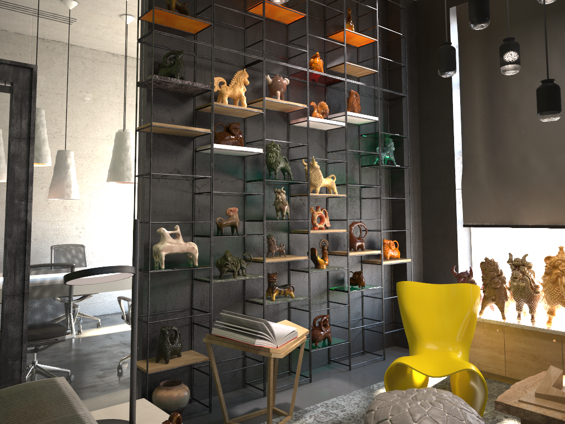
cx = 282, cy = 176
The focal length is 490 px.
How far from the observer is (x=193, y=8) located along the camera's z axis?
3991 millimetres

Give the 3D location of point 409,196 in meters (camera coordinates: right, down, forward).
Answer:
(1.37, 0.22, 5.27)

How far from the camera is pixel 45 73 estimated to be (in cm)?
329

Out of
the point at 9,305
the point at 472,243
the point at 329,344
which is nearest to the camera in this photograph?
the point at 9,305

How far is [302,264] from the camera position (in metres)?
4.57

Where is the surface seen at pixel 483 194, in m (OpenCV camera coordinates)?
(2.04, 0.18, 4.97)

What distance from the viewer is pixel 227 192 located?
3.76m

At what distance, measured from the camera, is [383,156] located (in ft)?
16.9

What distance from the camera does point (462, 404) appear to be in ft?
9.21

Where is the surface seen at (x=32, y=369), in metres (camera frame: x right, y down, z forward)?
(-1.60, 1.23, 3.12)

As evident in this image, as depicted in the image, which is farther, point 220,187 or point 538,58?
point 538,58

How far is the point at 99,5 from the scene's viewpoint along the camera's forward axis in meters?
3.56

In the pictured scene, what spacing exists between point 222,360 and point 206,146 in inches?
68.1

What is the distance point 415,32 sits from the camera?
5.69 meters

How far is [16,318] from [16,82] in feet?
4.95

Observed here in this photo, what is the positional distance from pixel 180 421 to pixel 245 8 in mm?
3737

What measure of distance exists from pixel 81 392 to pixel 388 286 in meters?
3.26

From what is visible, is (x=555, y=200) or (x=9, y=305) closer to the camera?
(x=9, y=305)

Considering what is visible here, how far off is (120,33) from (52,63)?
56 centimetres

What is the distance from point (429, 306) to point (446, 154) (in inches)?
79.0

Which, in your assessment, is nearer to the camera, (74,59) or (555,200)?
(74,59)

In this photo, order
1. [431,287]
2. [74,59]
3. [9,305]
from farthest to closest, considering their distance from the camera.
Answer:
[431,287] > [74,59] > [9,305]

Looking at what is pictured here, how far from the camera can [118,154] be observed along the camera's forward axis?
3.57m
